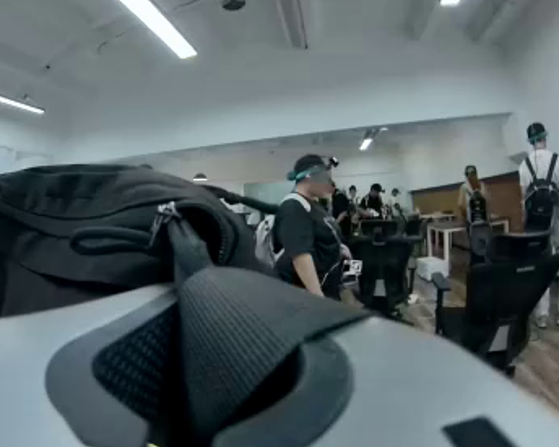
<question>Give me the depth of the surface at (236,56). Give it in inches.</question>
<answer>Somewhere near 123.5 in.</answer>
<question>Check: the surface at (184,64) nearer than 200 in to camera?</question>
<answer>yes</answer>
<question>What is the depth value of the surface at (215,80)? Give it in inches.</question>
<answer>The camera is 127.1 in from the surface at (215,80).</answer>
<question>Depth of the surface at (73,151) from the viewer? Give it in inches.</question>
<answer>About 148.8 in.</answer>
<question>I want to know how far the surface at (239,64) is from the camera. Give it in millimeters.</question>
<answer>Close to 3152 mm.</answer>
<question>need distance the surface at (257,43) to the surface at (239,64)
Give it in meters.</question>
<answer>It comes to 0.428 m.</answer>
